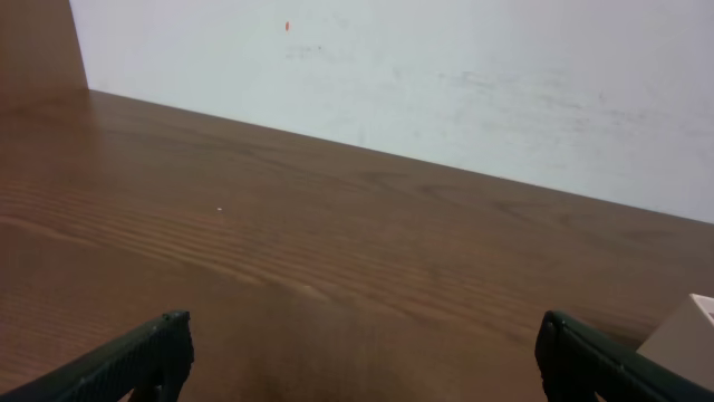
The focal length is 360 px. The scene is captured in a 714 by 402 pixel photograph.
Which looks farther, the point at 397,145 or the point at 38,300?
the point at 397,145

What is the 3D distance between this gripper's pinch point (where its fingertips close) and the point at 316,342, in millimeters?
204

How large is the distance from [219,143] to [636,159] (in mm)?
644

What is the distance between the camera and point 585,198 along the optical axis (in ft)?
1.978

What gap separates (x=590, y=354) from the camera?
0.239 feet

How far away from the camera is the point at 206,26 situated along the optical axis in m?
0.544

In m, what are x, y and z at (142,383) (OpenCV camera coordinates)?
(-0.047, 0.039, 0.078)

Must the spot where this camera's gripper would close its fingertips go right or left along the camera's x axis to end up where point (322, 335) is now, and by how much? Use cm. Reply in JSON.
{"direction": "left", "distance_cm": 2.9}

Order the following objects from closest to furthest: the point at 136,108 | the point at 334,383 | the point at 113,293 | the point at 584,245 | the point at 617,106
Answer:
the point at 334,383, the point at 113,293, the point at 584,245, the point at 617,106, the point at 136,108

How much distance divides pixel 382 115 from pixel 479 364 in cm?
39.8

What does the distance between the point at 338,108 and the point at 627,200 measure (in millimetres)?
504

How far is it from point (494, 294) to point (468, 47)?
1.135 feet

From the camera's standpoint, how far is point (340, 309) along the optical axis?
31.3 cm

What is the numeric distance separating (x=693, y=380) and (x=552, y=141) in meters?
0.405

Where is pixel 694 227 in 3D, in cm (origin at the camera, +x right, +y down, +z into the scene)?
(54.8, 4.2, 58.8)

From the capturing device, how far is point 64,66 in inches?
22.75

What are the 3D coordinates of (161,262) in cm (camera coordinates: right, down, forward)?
(-17.7, 5.4, 32.1)

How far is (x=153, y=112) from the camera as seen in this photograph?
1.935 ft

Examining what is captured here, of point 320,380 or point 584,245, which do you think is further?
point 584,245

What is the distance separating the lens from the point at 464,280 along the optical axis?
37.4 centimetres

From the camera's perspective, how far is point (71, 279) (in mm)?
289

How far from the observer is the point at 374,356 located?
0.280 meters

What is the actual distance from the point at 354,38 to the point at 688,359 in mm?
500

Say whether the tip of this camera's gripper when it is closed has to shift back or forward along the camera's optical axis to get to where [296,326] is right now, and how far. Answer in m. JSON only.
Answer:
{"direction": "forward", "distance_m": 0.195}

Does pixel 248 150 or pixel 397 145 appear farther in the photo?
pixel 397 145

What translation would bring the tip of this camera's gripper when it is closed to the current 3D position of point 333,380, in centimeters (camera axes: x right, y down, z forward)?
(-1.8, 9.4, 16.2)

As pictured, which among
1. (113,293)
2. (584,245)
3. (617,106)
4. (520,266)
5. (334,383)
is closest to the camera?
(334,383)
